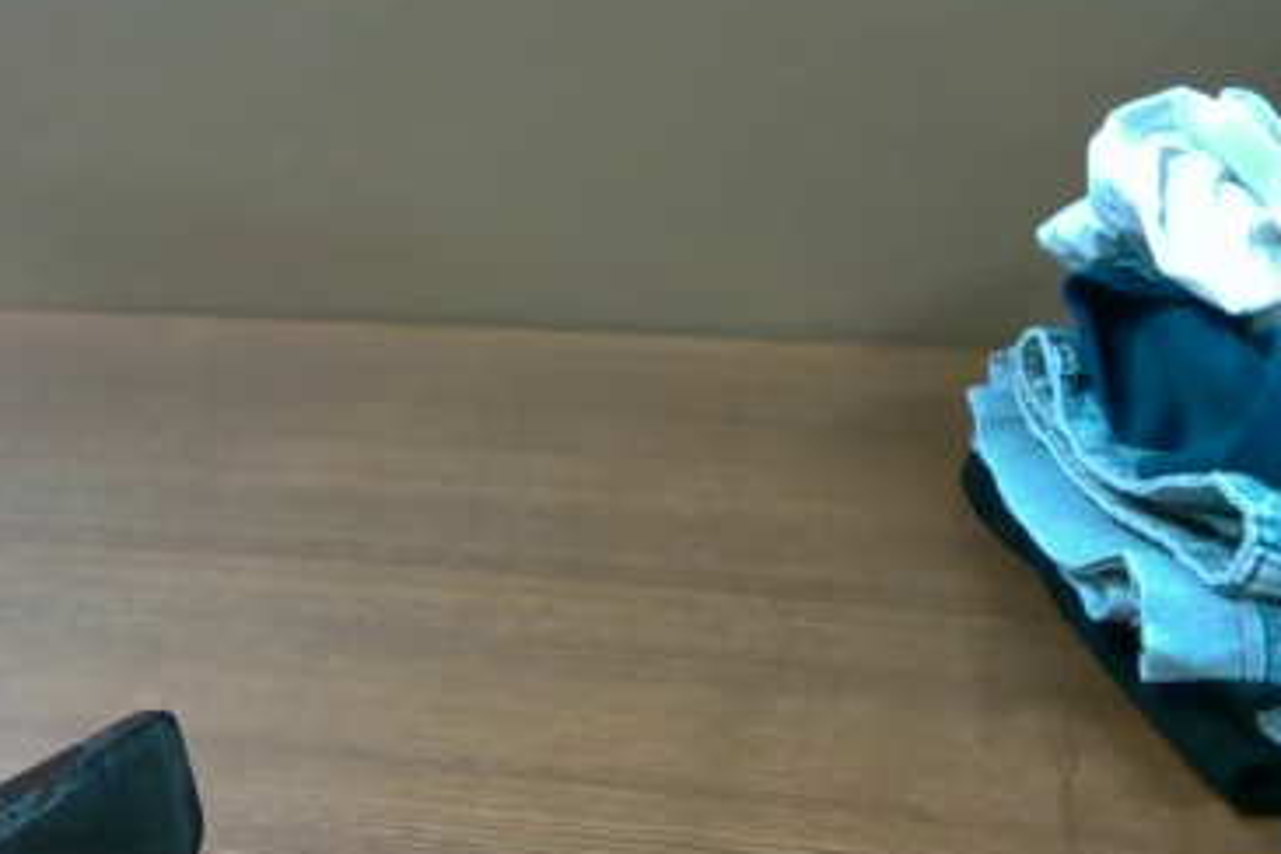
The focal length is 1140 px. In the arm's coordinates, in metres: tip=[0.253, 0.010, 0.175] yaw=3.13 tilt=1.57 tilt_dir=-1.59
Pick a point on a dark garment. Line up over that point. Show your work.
Dark garment: pixel (1216, 393)
Where the gripper would land: below the image
Gap right in the image ≈ 0.148 m
Gap up in the image ≈ 0.264 m
Image right, in the arm's axes = (cos(yaw), sin(yaw)) = (cos(3.13), sin(3.13)) = (-1.000, 0.012)
Image up, in the arm's axes = (-sin(yaw), cos(yaw)) = (-0.012, -1.000)
Move = gap right * image right + gap up * image up = 0.148 * (-1.000, 0.012) + 0.264 * (-0.012, -1.000) = (-0.151, -0.262) m
Target = tip + move = (0.253, 0.010) + (-0.151, -0.262) = (0.102, -0.252) m
Distance to move = sqrt((-0.151)^2 + (-0.262)^2) = 0.302 m
Lined up before moving (within 0.02 m)? 0.302 >= 0.02, so no
